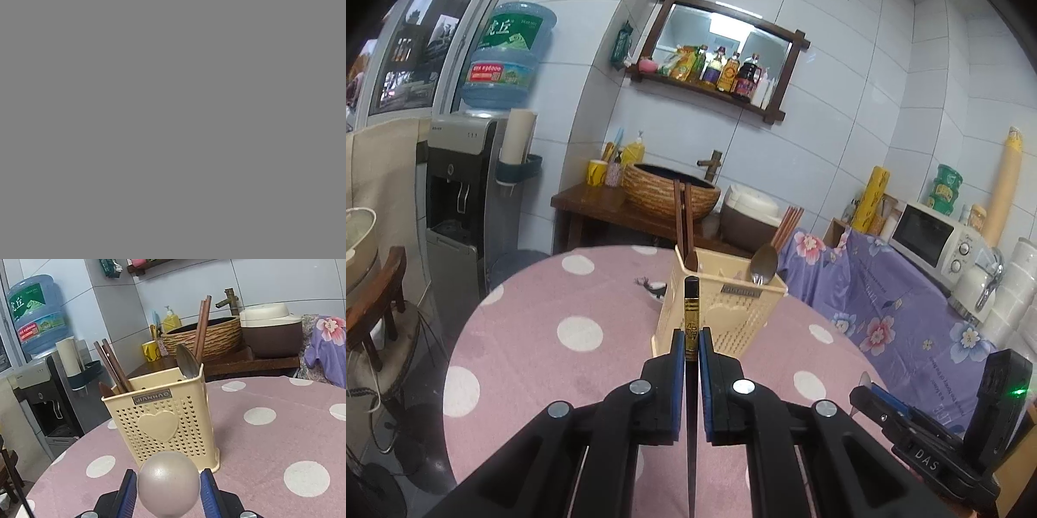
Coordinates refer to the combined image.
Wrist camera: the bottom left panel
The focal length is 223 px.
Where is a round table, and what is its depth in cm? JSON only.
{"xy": [332, 474], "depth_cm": 24.2}
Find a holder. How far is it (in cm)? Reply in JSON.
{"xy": [165, 431], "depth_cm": 31.1}
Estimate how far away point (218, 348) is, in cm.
84.8
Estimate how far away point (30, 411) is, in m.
1.066
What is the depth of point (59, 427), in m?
1.115
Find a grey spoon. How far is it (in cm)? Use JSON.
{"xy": [169, 493], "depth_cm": 11.6}
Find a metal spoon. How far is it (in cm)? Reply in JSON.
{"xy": [189, 364], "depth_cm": 30.0}
